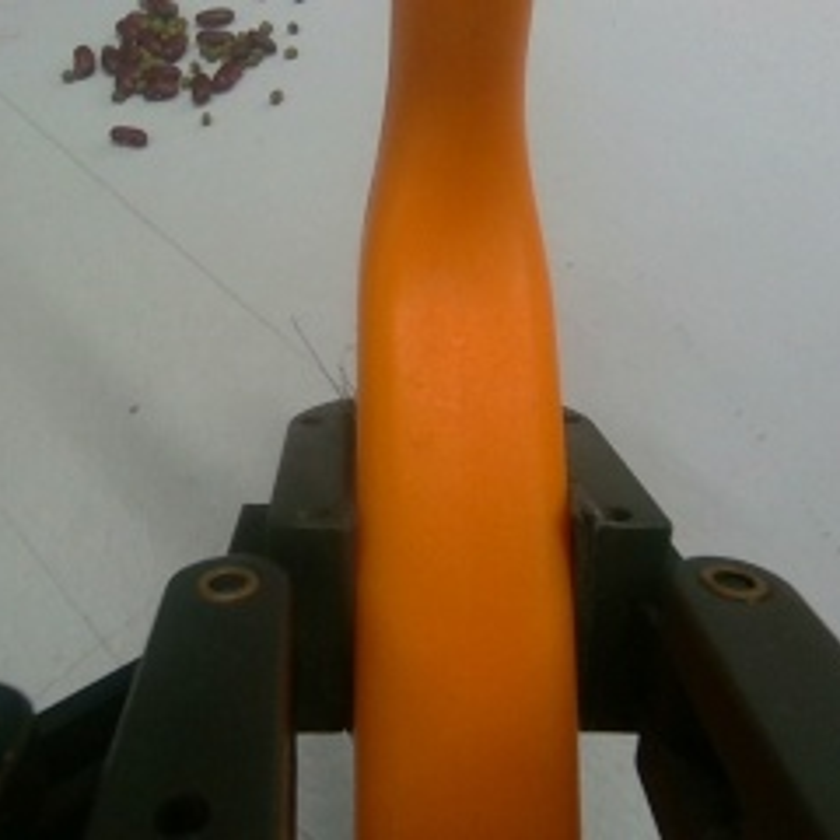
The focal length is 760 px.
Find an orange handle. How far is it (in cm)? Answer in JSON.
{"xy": [467, 708], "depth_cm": 7.4}
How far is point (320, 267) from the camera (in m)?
0.246
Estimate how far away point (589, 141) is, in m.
0.273
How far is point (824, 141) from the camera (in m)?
0.269
